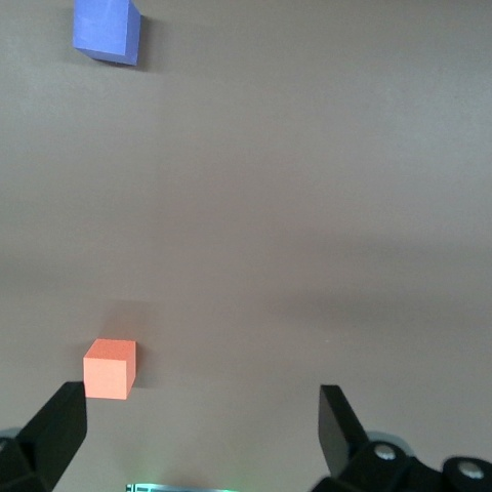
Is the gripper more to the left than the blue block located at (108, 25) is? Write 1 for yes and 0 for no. 0
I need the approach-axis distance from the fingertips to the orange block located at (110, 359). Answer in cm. 37.7 cm.
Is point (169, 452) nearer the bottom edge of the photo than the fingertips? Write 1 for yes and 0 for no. 1.
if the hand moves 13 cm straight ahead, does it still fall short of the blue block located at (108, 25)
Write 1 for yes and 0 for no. 1
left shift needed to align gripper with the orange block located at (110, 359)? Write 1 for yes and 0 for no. 1
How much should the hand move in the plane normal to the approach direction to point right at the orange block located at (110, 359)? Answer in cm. 15.6 cm left, then 14.1 cm down.
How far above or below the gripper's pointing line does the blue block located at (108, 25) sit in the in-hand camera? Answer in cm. 27.5 cm up.
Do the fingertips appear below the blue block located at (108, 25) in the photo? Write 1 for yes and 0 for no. 1.
